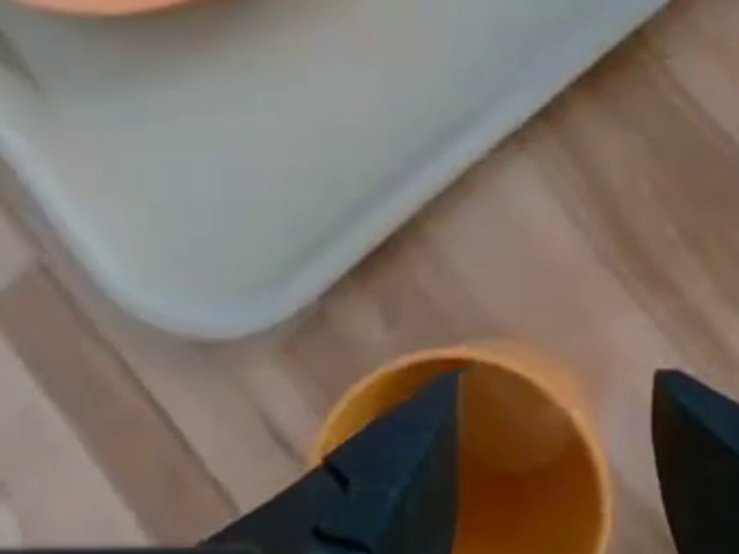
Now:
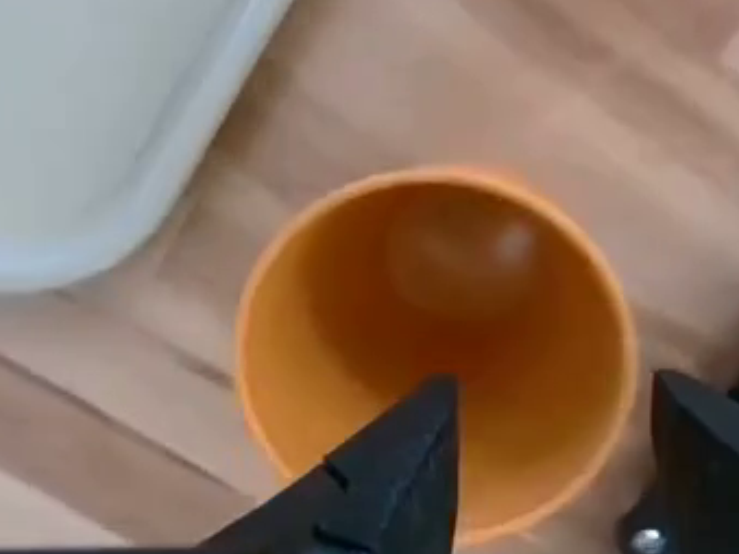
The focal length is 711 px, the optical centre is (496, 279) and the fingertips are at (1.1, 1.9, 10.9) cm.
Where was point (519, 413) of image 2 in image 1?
[525, 549]
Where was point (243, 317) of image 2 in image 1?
[332, 417]
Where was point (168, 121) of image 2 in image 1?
[330, 240]
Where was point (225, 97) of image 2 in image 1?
[381, 233]
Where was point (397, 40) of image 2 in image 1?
[516, 232]
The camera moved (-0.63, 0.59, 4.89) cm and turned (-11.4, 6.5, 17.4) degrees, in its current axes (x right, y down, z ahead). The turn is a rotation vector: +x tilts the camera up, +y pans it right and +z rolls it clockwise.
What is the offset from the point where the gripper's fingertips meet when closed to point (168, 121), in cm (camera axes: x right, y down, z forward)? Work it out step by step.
Same point in image 1: (330, 240)
Lens distortion: small
Corrected for the turn = (330, 240) rotated by (11.4, -6.5, -17.4) degrees = (211, 161)
Disparity in x = 211 - 168 = 43 px
Pixels from centre = 211 - 496 = -285 px
Depth = (focal length * move right - pixels from centre * move ahead) / disparity = (711 * (-0.63) - (-285) * 4.89) / 43 = (-447.93 - (-1393.65)) / 43 = 945.72 / 43 = 22.0 cm
Right of the camera = (x - centre x) * depth / focal length = (168 - 496) * 22.0 / 711 = -10.1 cm
Down from the camera = (y - centre y) * depth / focal length = (121 - 279) * 22.0 / 711 = -4.9 cm
From the fingertips = (right, down, depth) - fingertips = (-10.1, -4.9, 22.0) - (1.1, 1.9, 10.9) = (-11.2, -6.8, 11.1) cm
If I closed now, would that point be between the fingertips? no
